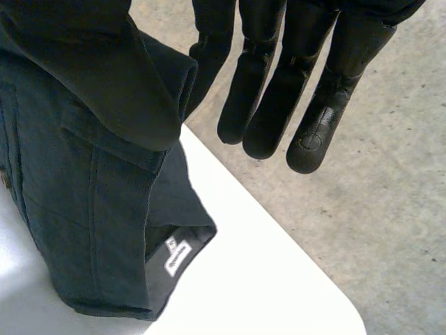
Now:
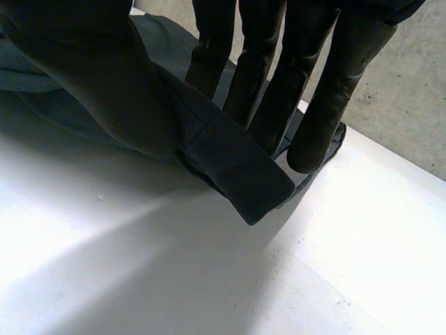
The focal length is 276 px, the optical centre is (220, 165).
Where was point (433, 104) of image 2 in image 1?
[302, 181]
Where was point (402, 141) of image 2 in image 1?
[275, 204]
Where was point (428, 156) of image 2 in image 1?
[291, 222]
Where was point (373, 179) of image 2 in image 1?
[237, 240]
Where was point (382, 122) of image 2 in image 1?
[264, 184]
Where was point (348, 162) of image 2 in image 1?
[222, 221]
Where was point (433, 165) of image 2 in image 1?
[292, 229]
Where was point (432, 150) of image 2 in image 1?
[294, 217]
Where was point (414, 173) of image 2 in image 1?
[276, 235]
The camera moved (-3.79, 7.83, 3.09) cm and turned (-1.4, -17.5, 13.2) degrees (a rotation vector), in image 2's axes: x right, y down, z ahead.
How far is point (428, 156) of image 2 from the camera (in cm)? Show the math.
In image 1: (291, 222)
Lens distortion: small
Corrected for the turn = (291, 222) rotated by (1.4, 17.5, -13.2) degrees = (403, 192)
Parallax in y = 192 - 156 = 36 px
Pixels from centre = 192 - 165 = 27 px
Depth = (focal length × move down - pixels from centre × move ahead) / parallax = (276 × 7.83 - 27 × 3.09) / 36 = (2161.08 - 83.43) / 36 = 2077.65 / 36 = 57.7 cm
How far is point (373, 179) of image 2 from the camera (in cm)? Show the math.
In image 1: (237, 240)
Lens distortion: small
Corrected for the turn = (237, 240) rotated by (1.4, 17.5, -13.2) degrees = (343, 222)
Parallax in y = 222 - 179 = 43 px
Pixels from centre = 222 - 165 = 57 px
Depth = (focal length × move down - pixels from centre × move ahead) / parallax = (276 × 7.83 - 57 × 3.09) / 43 = (2161.08 - 176.13) / 43 = 1984.95 / 43 = 46.2 cm
